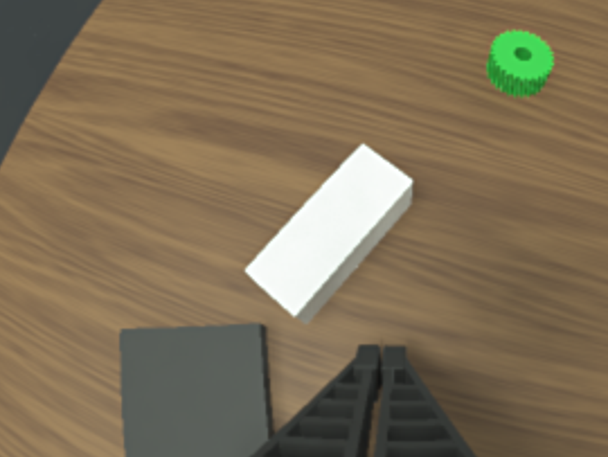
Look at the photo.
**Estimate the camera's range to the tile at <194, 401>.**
Maybe 16.4 cm.

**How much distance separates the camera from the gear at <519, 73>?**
I'd say 17.8 cm.

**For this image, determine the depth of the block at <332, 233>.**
That's 16.1 cm.

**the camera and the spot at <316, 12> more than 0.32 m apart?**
nope

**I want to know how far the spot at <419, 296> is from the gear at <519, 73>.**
Roughly 9.9 cm in a straight line.

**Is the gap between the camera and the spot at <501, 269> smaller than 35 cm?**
yep

